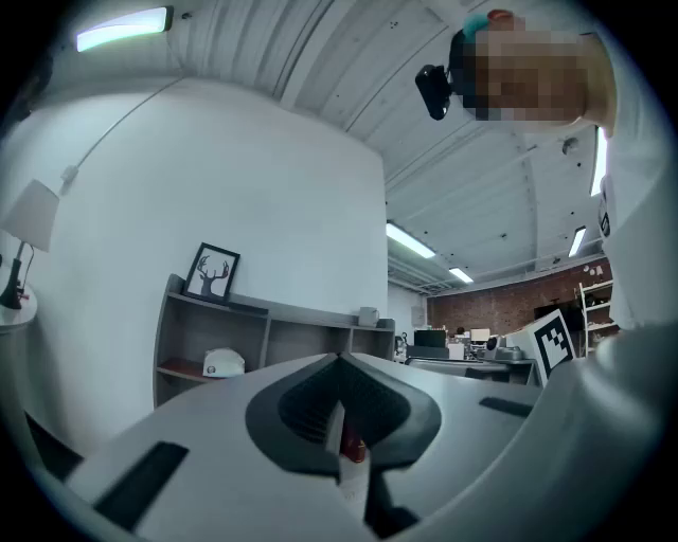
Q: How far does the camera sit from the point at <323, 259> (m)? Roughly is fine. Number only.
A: 0.76
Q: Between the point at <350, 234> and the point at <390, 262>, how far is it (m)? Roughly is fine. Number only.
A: 2.76
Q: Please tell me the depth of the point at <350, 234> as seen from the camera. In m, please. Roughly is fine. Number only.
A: 0.89
